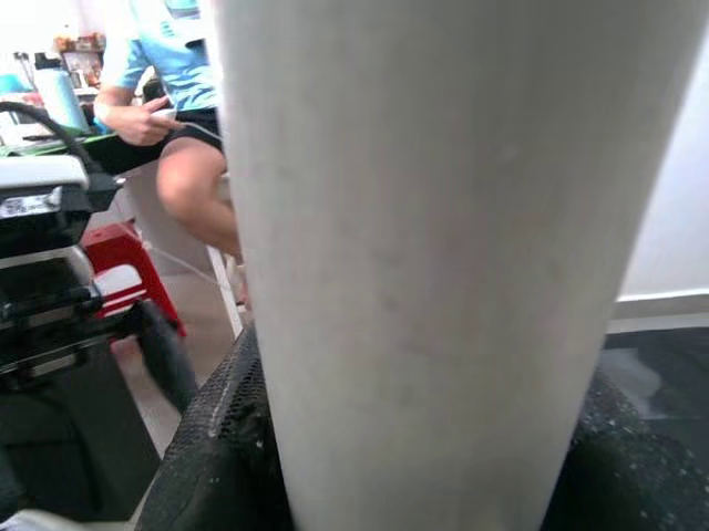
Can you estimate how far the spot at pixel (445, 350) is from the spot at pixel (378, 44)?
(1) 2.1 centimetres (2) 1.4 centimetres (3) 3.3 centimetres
3

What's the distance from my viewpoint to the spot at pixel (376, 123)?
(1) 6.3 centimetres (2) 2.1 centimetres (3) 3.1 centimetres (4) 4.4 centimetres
4

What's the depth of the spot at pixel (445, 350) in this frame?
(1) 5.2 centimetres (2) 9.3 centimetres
1

